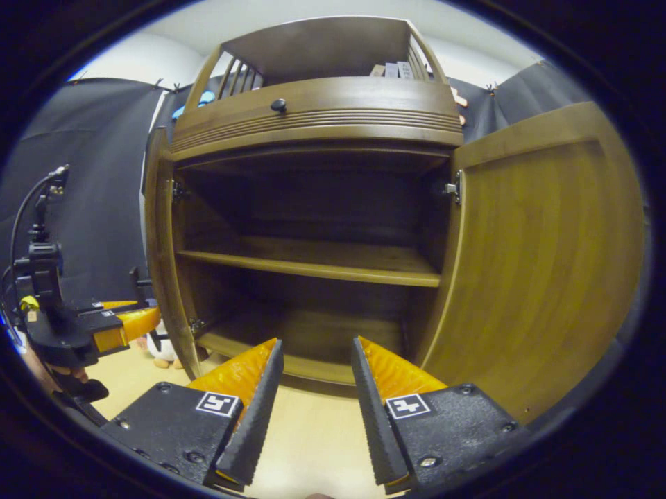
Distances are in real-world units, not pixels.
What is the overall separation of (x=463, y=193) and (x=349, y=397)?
0.57 metres

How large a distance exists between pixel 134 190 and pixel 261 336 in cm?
96.6

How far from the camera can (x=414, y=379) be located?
0.287 feet

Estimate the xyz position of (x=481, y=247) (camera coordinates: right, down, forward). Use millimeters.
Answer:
(177, -4, 222)

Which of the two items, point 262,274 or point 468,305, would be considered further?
point 262,274

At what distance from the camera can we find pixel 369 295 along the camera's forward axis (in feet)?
2.32

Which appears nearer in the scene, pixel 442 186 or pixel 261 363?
pixel 261 363

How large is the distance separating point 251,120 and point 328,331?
2.042ft

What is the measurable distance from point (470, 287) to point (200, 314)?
61.3 centimetres

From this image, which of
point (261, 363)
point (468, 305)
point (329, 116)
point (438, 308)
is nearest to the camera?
point (261, 363)

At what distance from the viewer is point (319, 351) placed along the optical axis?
520mm

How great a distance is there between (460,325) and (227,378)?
282mm

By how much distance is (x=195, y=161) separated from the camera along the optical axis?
0.34 m

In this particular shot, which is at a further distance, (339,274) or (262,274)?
(262,274)

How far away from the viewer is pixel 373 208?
0.62 meters

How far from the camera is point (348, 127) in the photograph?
0.28 m

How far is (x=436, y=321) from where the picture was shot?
32.0 cm

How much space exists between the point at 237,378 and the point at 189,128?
49.7 cm

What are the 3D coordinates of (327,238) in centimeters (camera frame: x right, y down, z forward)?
(-1.5, -3.9, 66.1)

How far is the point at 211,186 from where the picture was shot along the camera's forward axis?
0.50 meters

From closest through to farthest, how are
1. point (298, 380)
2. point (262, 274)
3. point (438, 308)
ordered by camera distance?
point (438, 308) < point (298, 380) < point (262, 274)

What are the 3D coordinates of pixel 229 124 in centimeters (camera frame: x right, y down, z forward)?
(-18.2, -25.9, 31.0)

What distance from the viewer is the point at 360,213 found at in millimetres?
632
